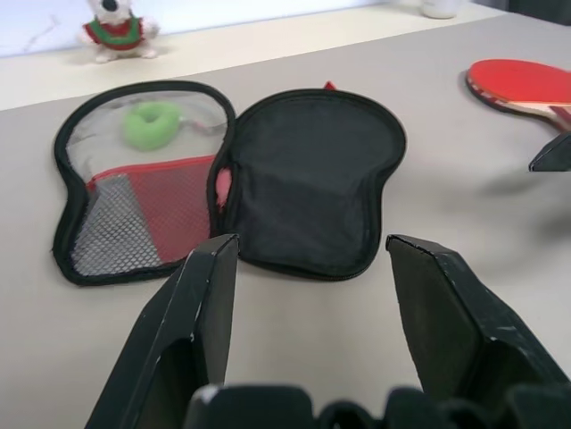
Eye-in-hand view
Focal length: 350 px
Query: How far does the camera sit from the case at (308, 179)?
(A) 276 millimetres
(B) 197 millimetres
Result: (A)
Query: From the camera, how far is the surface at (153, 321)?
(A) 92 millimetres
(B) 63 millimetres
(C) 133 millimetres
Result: (B)
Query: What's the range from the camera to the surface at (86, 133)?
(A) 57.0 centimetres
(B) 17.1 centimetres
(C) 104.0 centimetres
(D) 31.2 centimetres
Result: (D)
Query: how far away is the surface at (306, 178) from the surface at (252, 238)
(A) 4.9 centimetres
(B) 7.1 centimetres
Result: (B)
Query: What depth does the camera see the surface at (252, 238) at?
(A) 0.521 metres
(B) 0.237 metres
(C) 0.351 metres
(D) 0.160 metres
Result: (B)
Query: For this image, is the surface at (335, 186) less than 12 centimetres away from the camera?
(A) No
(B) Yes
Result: (A)
